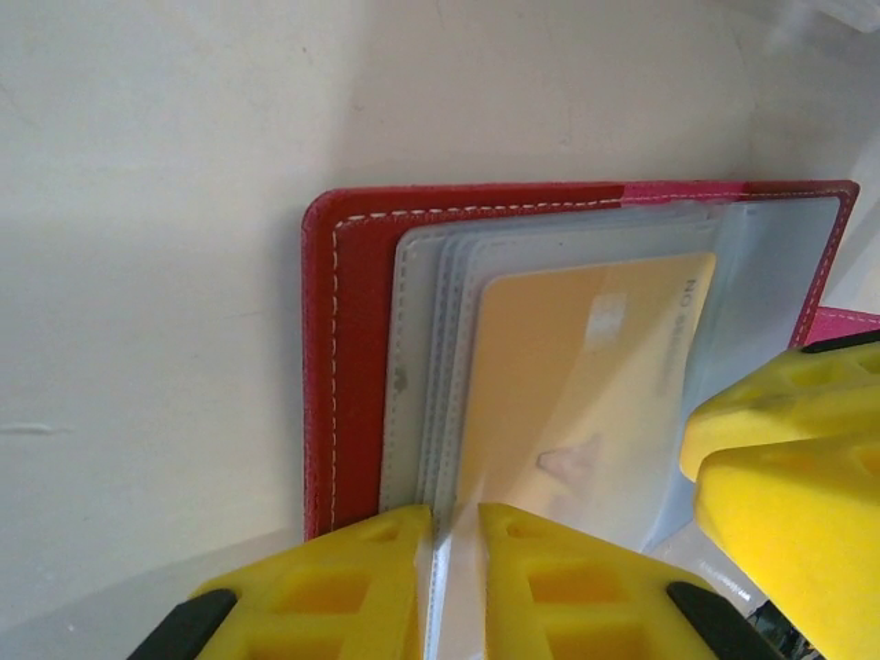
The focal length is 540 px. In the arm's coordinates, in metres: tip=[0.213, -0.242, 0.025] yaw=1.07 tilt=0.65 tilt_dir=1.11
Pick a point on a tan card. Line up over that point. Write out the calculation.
Tan card: pixel (585, 370)
Going straight down, the gripper lands at: (448, 529)
Offset right in the picture ≈ 0.030 m
Offset up in the picture ≈ 0.022 m
Picture right, in the arm's axes = (cos(yaw), sin(yaw)) = (cos(1.07), sin(1.07)) = (0.480, 0.877)
Picture up, in the arm's axes = (-sin(yaw), cos(yaw)) = (-0.877, 0.480)
Move = offset right · picture right + offset up · picture up = 0.030 · (0.480, 0.877) + 0.022 · (-0.877, 0.480) = (-0.005, 0.037) m
Target = tip + move = (0.213, -0.242) + (-0.005, 0.037) = (0.208, -0.205) m
Distance to move = √((-0.005)² + 0.037²) = 0.037 m
Lined up before the move (within 0.02 m)? 0.037 ≥ 0.02, so no
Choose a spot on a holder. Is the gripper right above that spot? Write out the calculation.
Holder: pixel (344, 359)
Going straight down, the gripper lands at: (448, 529)
Offset right in the picture ≈ -0.015 m
Offset up in the picture ≈ 0.037 m
Picture right, in the arm's axes = (cos(yaw), sin(yaw)) = (cos(1.07), sin(1.07)) = (0.480, 0.877)
Picture up, in the arm's axes = (-sin(yaw), cos(yaw)) = (-0.877, 0.480)
Move = offset right · picture right + offset up · picture up = -0.015 · (0.480, 0.877) + 0.037 · (-0.877, 0.480) = (-0.040, 0.005) m
Target = tip + move = (0.213, -0.242) + (-0.040, 0.005) = (0.173, -0.237) m
Distance to move = √((-0.040)² + 0.005²) = 0.040 m
Lined up (within 0.02 m)? 0.040 ≥ 0.02, so no
